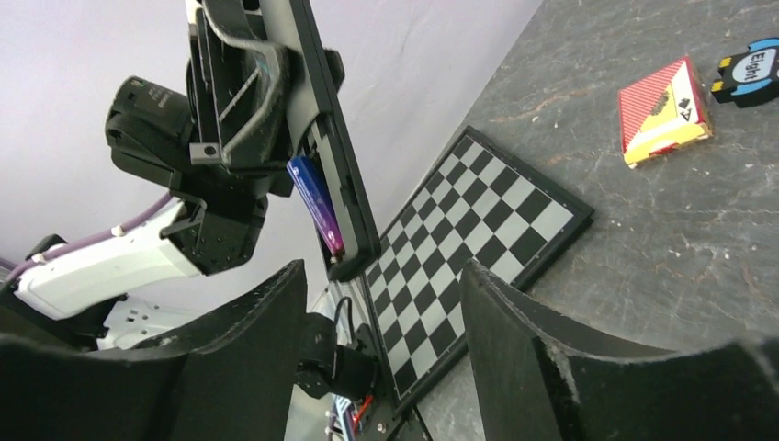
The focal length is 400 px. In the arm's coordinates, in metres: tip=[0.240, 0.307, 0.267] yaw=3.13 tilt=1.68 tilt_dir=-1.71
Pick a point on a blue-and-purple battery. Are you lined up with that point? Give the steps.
Blue-and-purple battery: at (317, 204)
Going straight down, the gripper lands at: (383, 266)
Error right in the picture ≈ -0.002 m
Error up in the picture ≈ 0.014 m
Picture right, in the arm's axes = (cos(yaw), sin(yaw)) = (cos(3.13), sin(3.13)) = (-1.000, 0.012)
Picture up, in the arm's axes = (-sin(yaw), cos(yaw)) = (-0.012, -1.000)
Move = error right · picture right + error up · picture up = -0.002 · (-1.000, 0.012) + 0.014 · (-0.012, -1.000) = (0.002, -0.014) m
New position = tip + move = (0.240, 0.307) + (0.002, -0.014) = (0.242, 0.293) m
Distance to move = √(0.002² + (-0.014)²) = 0.014 m
Lined up (within 0.02 m)? 0.014 < 0.02, so yes
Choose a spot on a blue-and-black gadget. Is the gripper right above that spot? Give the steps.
Blue-and-black gadget: at (751, 69)
Going straight down, the gripper lands at: (383, 266)
Error right in the picture ≈ 0.183 m
Error up in the picture ≈ 0.220 m
Picture right, in the arm's axes = (cos(yaw), sin(yaw)) = (cos(3.13), sin(3.13)) = (-1.000, 0.012)
Picture up, in the arm's axes = (-sin(yaw), cos(yaw)) = (-0.012, -1.000)
Move = error right · picture right + error up · picture up = 0.183 · (-1.000, 0.012) + 0.220 · (-0.012, -1.000) = (-0.186, -0.218) m
New position = tip + move = (0.240, 0.307) + (-0.186, -0.218) = (0.054, 0.089) m
Distance to move = √((-0.186)² + (-0.218)²) = 0.287 m
Lined up (within 0.02 m)? 0.287 ≥ 0.02, so no
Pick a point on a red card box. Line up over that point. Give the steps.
Red card box: at (663, 110)
Going straight down, the gripper lands at: (383, 266)
Error right in the picture ≈ 0.124 m
Error up in the picture ≈ 0.238 m
Picture right, in the arm's axes = (cos(yaw), sin(yaw)) = (cos(3.13), sin(3.13)) = (-1.000, 0.012)
Picture up, in the arm's axes = (-sin(yaw), cos(yaw)) = (-0.012, -1.000)
Move = error right · picture right + error up · picture up = 0.124 · (-1.000, 0.012) + 0.238 · (-0.012, -1.000) = (-0.127, -0.237) m
New position = tip + move = (0.240, 0.307) + (-0.127, -0.237) = (0.113, 0.070) m
Distance to move = √((-0.127)² + (-0.237)²) = 0.269 m
Lined up before moving (within 0.02 m)? 0.269 ≥ 0.02, so no
